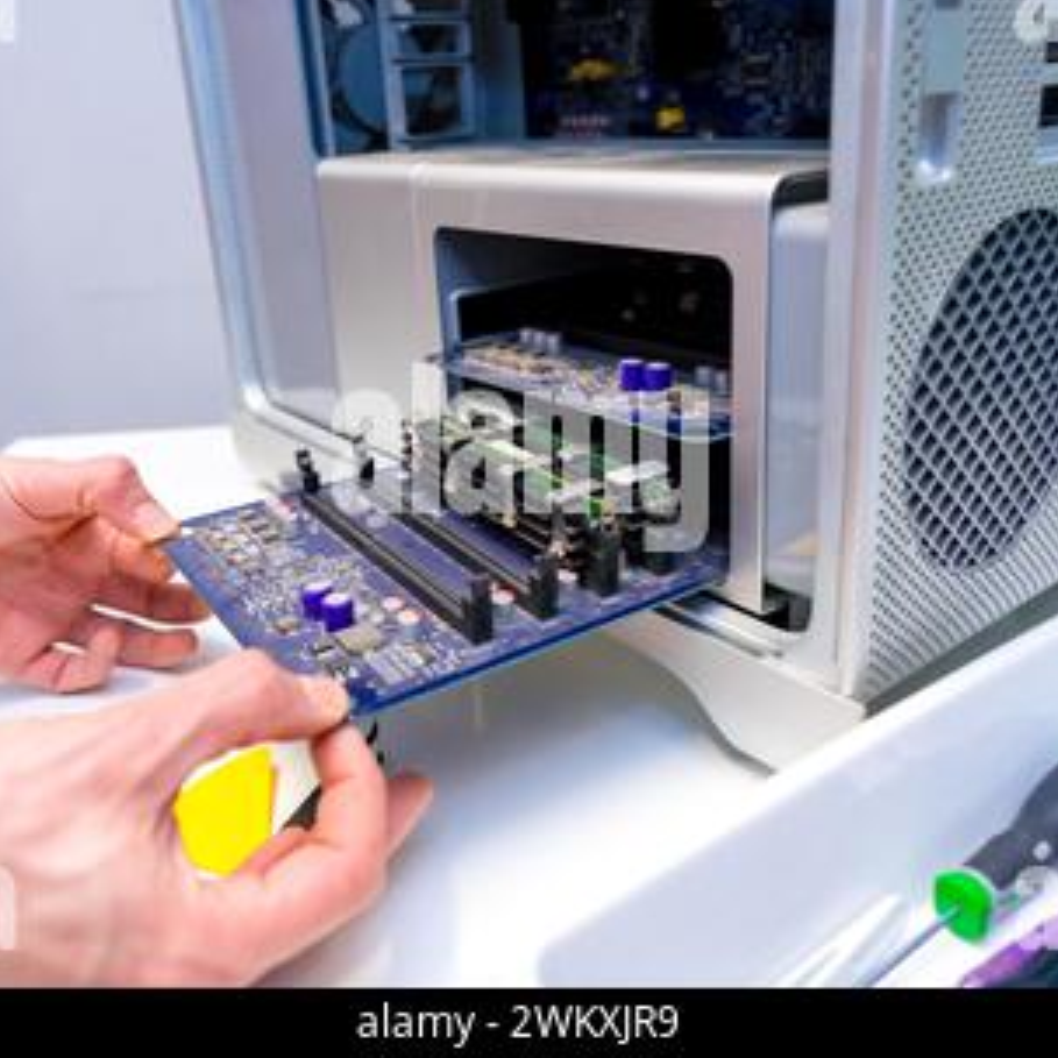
Between the blue circuit board near 385,609 and the screwdriver near 1038,843, the distance is 213 millimeters.
When the spot at pixel 116,501 and the blue circuit board near 385,609 are compared by camera distance, the farther is the spot at pixel 116,501.
From the lens, the screwdriver near 1038,843 is about 403 millimeters away.
The photo places the perforated metal vent near 1000,389 at a depth of 443 millimeters.
In this image, the spot at pixel 570,780 is behind the spot at pixel 818,885 by roughly 63 millimeters.
The spot at pixel 993,99 appears at a camera distance of 397 millimeters.
